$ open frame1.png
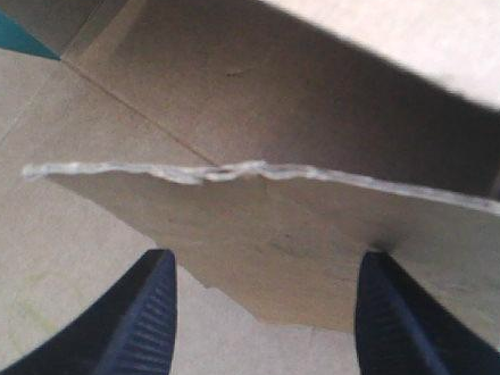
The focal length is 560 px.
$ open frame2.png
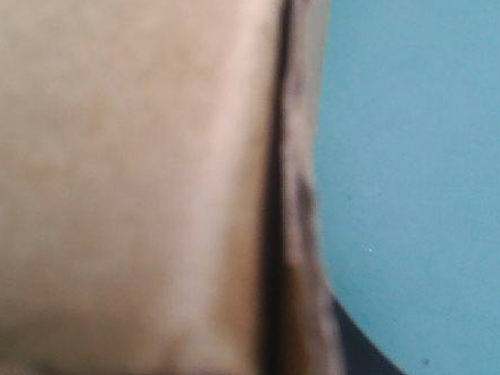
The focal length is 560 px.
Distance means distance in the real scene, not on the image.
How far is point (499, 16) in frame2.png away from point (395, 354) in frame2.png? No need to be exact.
About 8 inches apart.

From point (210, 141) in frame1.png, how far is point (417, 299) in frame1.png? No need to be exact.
About 9 inches apart.

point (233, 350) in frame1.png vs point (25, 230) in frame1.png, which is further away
I'd go with point (25, 230) in frame1.png.

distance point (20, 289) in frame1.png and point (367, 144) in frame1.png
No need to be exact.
Just about 8 inches.

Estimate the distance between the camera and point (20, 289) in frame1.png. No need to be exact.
Roughly 13 inches from the viewpoint.

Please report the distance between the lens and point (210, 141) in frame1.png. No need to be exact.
It's roughly 12 inches from the lens.

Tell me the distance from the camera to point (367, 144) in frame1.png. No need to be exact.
Point (367, 144) in frame1.png sits about 11 inches away.

